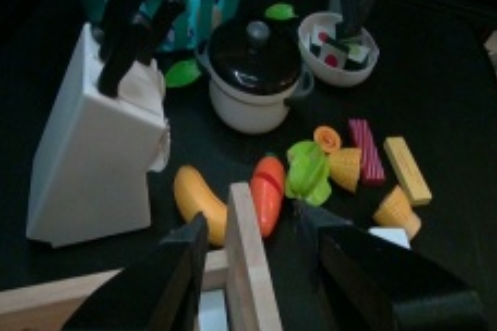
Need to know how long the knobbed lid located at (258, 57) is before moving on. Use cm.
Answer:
about 10.3 cm
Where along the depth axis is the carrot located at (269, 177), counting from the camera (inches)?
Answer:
about 13.7 in
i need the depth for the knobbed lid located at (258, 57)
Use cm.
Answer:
about 38.3 cm
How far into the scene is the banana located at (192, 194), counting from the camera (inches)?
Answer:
about 13.2 in
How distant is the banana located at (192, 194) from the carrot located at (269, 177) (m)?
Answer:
about 0.078 m
